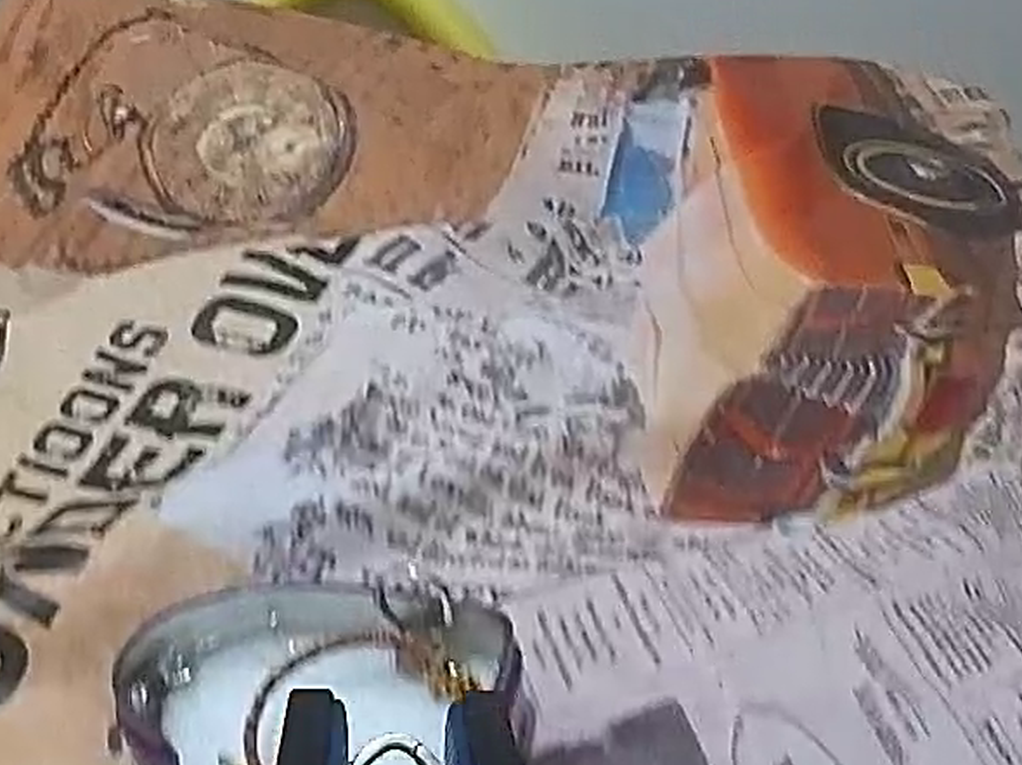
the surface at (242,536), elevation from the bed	0.018 meters
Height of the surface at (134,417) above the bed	0.020 meters
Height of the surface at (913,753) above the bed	0.000 meters
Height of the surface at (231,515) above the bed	0.021 meters
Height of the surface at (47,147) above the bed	0.042 meters
